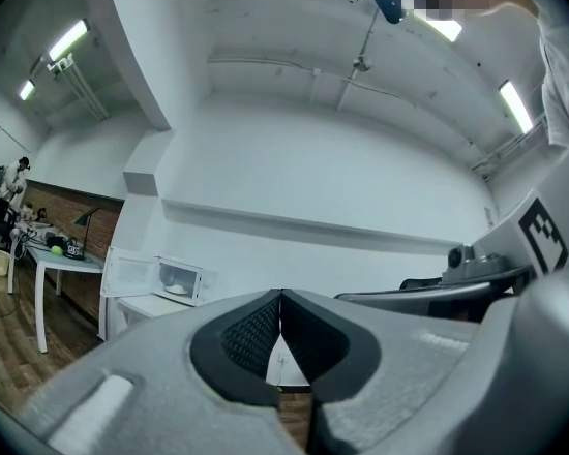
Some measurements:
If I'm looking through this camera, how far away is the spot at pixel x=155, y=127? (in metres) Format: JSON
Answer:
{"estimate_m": 1.11}
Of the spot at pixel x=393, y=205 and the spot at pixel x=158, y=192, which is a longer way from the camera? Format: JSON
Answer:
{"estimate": "spot at pixel x=393, y=205"}
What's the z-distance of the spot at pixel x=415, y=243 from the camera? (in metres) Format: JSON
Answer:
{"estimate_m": 1.44}
